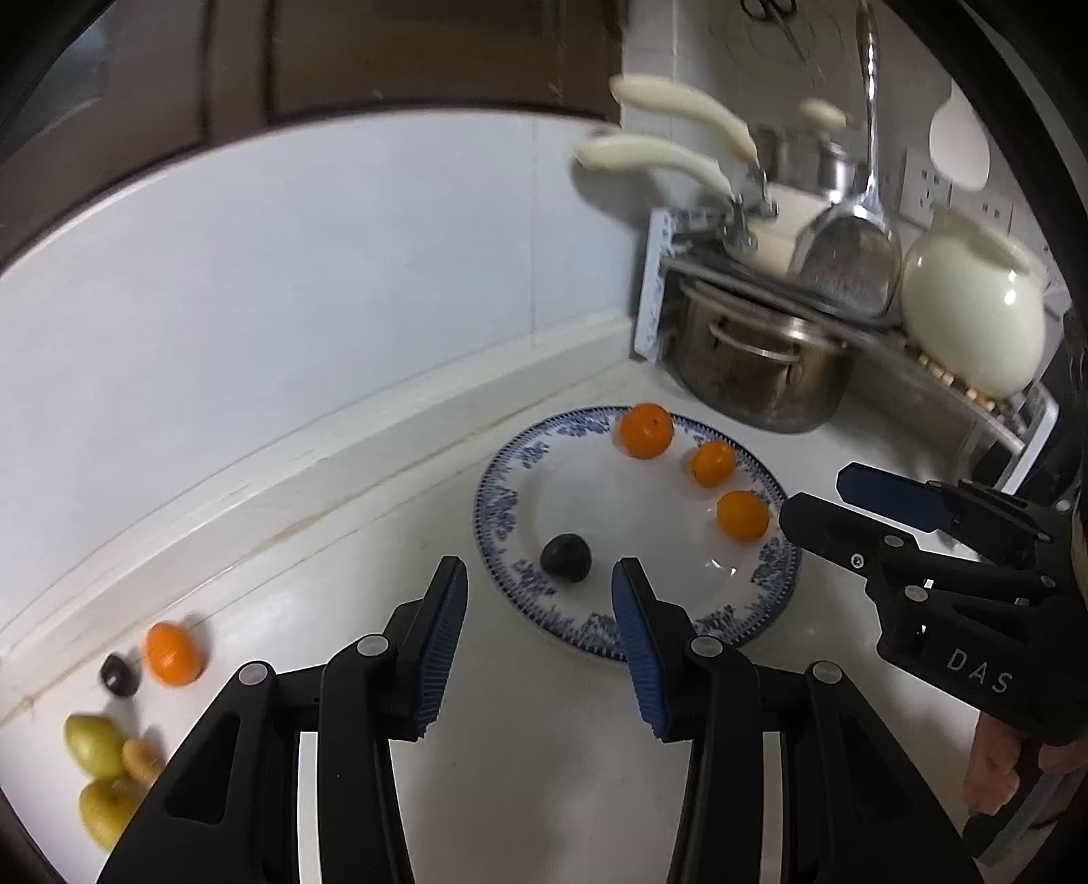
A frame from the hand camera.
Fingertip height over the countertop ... 9.2 centimetres.
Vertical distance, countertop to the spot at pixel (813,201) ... 20.7 centimetres.
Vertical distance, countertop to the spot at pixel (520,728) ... 0.0 centimetres.
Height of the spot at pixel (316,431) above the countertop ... 5.5 centimetres.
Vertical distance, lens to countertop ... 20.4 centimetres.
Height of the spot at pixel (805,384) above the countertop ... 5.8 centimetres.
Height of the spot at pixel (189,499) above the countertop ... 5.5 centimetres.
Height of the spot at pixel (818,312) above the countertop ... 12.3 centimetres.
